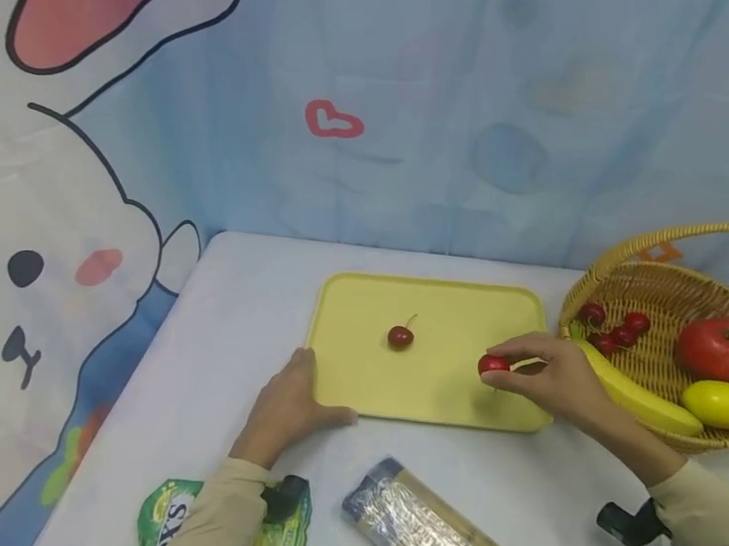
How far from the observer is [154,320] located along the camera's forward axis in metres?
0.665

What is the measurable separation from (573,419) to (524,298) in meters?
0.271

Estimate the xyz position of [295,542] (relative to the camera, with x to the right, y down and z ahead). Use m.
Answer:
(-0.065, 0.290, 0.501)

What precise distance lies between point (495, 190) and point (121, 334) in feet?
1.648

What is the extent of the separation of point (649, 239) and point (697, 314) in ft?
0.962

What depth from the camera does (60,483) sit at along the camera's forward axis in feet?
1.798

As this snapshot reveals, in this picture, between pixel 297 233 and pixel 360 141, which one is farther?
pixel 297 233

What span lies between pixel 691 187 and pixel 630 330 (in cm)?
21.2

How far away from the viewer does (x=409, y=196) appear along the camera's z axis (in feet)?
2.131

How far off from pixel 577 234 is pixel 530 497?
1.218 feet

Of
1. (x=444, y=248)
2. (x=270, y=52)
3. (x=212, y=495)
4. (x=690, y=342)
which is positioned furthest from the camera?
(x=444, y=248)

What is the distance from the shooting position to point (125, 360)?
2.070 feet

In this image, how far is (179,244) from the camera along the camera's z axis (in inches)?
26.92

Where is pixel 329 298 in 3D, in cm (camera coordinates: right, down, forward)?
(-4.8, 3.9, 69.2)

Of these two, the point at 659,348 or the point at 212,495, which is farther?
the point at 659,348

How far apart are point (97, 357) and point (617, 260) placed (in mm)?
579

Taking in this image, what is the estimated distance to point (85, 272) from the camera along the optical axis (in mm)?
549

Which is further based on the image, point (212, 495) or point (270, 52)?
point (270, 52)

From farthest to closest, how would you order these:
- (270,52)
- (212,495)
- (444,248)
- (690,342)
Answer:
(444,248) → (690,342) → (270,52) → (212,495)

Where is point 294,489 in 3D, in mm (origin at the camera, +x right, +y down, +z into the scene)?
(-69, 239, 510)

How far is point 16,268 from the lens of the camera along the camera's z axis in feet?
1.557

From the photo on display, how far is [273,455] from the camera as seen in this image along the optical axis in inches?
18.85

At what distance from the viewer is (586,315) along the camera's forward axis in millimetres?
627
